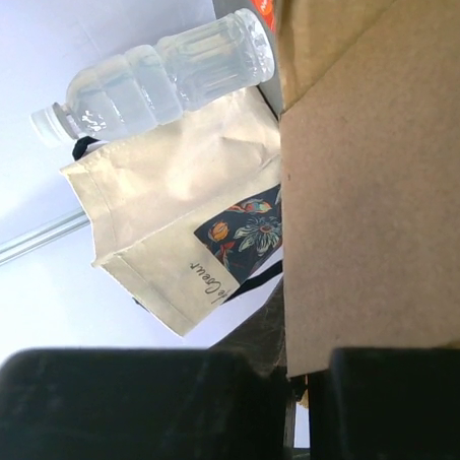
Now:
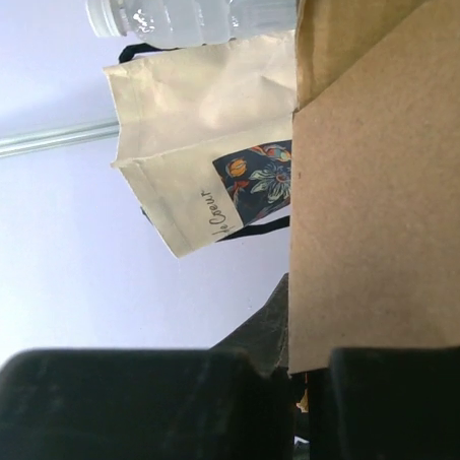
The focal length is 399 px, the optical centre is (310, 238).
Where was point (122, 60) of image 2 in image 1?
[77, 156]
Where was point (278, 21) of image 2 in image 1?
[224, 86]
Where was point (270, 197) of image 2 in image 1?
[259, 250]
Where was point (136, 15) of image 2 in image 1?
[84, 117]
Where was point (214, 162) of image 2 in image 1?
[196, 233]
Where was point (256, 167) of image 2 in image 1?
[238, 225]
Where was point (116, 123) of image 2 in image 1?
[83, 212]
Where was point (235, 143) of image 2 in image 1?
[211, 209]
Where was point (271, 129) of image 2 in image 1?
[244, 186]
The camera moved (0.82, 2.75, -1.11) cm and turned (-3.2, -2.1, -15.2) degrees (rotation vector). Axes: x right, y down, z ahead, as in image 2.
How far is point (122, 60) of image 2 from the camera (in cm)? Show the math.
In image 1: (77, 156)
Lens distortion: small
Corrected for the turn = (77, 156) rotated by (3.2, 2.1, 15.2) degrees = (125, 78)
Shift in y = 78 − 60 = 18 px
Pixels from centre = 78 − 238 = -160 px
Depth = (focal length × move down − pixels from centre × move ahead) / shift = (399 × 2.75 − (-160) × (-1.11)) / 18 = (1097.25 − 177.6) / 18 = 919.65 / 18 = 51.1 cm
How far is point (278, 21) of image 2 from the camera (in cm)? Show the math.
In image 1: (224, 86)
Lens distortion: small
Corrected for the turn = (224, 86) rotated by (3.2, 2.1, 15.2) degrees = (284, 45)
Shift in y = 45 − 21 = 24 px
Pixels from centre = 45 − 238 = -193 px
Depth = (focal length × move down − pixels from centre × move ahead) / shift = (399 × 2.75 − (-193) × (-1.11)) / 24 = (1097.25 − 214.23) / 24 = 883.02 / 24 = 36.8 cm
